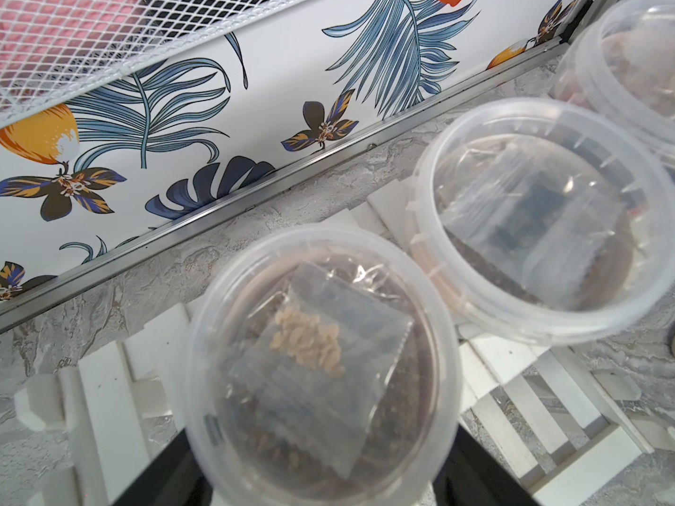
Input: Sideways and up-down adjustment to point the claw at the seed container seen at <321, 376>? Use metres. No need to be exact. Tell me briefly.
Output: The offset is 0.00 m to the left and 0.03 m up.
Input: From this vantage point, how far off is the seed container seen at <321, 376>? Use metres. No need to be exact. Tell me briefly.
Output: 0.08 m.
